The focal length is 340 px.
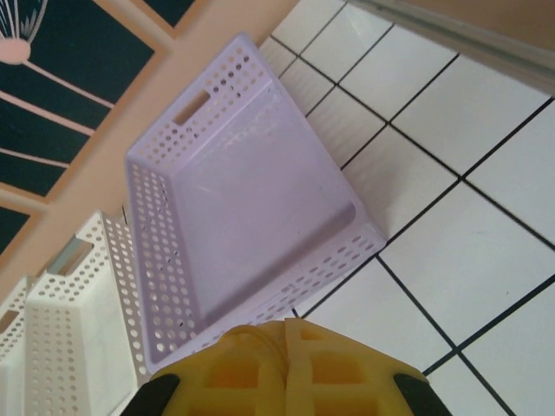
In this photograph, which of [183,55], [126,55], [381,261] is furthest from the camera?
[183,55]

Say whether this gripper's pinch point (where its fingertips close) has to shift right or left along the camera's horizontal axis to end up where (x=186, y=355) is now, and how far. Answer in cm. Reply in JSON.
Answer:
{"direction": "left", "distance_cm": 8.3}

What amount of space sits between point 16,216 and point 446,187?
25.42 inches

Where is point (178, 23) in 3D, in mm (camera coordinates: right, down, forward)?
(-145, -275, 497)

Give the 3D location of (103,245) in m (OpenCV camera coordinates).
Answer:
(-0.274, 0.054, 0.538)

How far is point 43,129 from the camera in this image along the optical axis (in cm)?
50.6

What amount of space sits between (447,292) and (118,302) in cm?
34.1

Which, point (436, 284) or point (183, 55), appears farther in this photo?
point (183, 55)

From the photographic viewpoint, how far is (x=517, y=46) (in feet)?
1.04

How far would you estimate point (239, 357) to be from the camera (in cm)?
7.1

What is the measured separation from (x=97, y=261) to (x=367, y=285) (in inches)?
17.36

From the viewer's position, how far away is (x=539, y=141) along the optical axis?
0.885 ft

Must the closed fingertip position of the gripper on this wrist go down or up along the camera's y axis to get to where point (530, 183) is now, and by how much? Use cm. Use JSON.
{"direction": "up", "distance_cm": 5.6}

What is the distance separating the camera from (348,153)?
0.38 meters

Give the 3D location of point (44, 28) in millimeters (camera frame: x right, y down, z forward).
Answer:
(-297, -234, 432)

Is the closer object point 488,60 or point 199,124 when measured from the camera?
point 488,60

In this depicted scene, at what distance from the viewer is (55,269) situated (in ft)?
1.73

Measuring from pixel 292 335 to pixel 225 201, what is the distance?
393 mm

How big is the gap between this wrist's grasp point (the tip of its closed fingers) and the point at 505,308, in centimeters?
22.7

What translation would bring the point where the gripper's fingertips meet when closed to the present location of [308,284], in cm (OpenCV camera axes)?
(2.6, 3.1, 21.5)

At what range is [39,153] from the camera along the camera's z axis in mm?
523

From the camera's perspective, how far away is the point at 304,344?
75 millimetres

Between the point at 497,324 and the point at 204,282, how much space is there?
0.31 metres

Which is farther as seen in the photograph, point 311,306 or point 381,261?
point 311,306

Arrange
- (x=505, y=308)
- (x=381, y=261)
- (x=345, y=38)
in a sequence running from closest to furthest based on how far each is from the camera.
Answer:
(x=505, y=308), (x=381, y=261), (x=345, y=38)

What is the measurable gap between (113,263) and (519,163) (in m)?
0.45

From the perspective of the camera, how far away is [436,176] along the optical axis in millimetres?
309
